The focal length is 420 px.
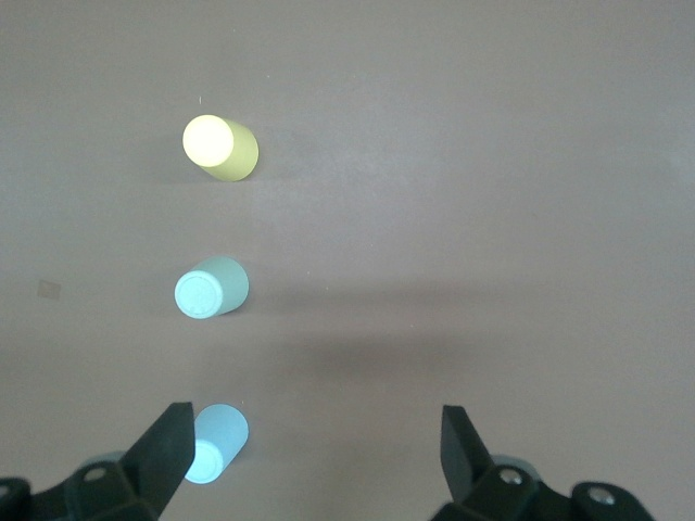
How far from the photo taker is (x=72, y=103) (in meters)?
0.54

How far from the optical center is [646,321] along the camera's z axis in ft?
1.84

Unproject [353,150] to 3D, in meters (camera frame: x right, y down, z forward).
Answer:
(0.004, -0.144, 0.541)

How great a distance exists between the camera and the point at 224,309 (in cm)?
50.4

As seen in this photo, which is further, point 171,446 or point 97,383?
point 97,383

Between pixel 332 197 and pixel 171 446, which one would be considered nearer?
pixel 171 446

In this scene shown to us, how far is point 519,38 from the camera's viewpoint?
523mm

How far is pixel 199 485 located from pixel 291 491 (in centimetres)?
13.2

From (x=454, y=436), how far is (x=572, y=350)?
518 millimetres

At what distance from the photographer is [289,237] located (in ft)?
1.82

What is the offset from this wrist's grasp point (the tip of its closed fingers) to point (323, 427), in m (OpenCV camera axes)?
(-0.027, 0.169, 0.417)

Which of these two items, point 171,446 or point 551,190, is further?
point 551,190

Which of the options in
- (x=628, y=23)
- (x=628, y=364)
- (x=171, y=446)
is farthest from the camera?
(x=628, y=364)

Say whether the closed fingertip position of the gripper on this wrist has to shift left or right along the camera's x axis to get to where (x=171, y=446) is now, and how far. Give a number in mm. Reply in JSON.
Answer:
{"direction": "left", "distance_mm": 45}

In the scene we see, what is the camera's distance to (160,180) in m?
0.55

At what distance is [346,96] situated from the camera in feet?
1.75

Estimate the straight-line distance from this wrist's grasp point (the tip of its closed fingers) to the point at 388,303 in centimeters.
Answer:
40.2

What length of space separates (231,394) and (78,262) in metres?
0.27

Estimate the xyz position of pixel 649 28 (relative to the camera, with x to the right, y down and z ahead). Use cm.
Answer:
(37.4, -29.1, 52.0)

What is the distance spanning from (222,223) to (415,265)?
0.26 meters

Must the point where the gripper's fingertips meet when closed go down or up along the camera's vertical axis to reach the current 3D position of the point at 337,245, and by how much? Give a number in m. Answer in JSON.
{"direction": "up", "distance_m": 0.081}

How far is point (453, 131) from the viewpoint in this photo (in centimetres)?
53.6

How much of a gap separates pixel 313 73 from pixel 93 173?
0.32 m

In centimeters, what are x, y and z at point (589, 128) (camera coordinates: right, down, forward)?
(30.6, -17.1, 53.4)

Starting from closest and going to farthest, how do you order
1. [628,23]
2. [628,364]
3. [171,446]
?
[171,446] < [628,23] < [628,364]

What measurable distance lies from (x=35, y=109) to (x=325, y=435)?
1.898 feet

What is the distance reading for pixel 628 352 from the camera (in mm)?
564
